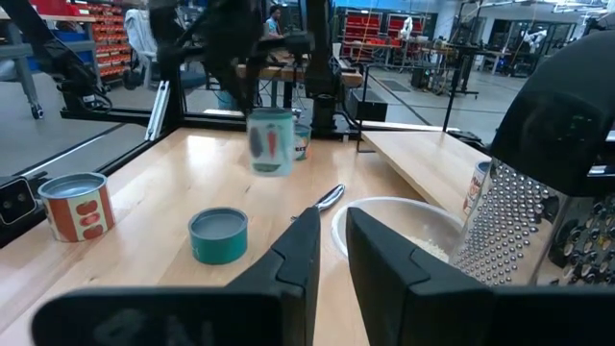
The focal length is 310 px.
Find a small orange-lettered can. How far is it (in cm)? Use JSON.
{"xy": [73, 193], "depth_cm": 34.9}
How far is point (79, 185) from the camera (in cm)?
36.4
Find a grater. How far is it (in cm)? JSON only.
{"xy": [539, 231], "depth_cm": 16.8}
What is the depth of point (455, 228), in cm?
35.2
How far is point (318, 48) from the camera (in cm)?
62.2
